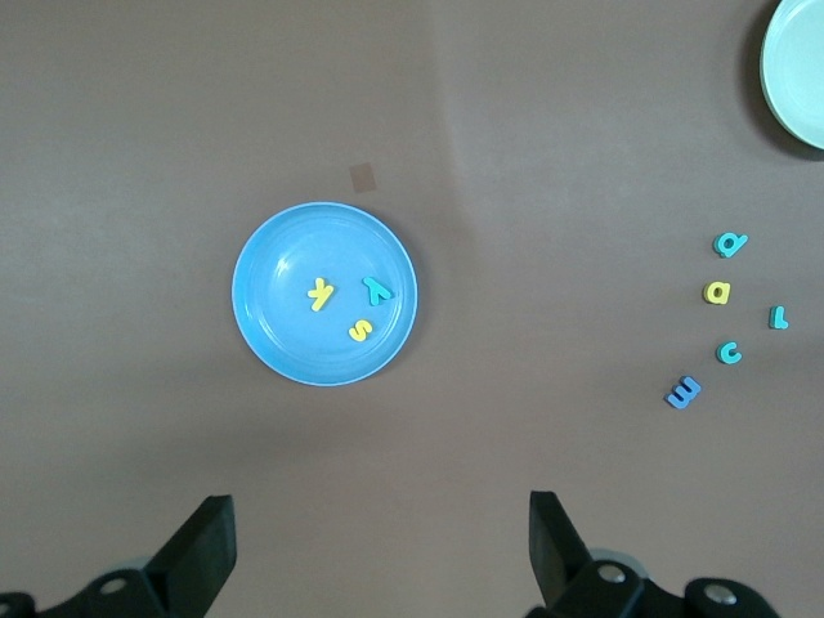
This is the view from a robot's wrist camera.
**What's the remaining forward stroke to the blue plate seen at column 327, row 241?
a) 390 mm b) 709 mm**
a

**Figure out whether the blue plate seen at column 327, row 241 lies left or right of the hand.
a) right b) left**
b

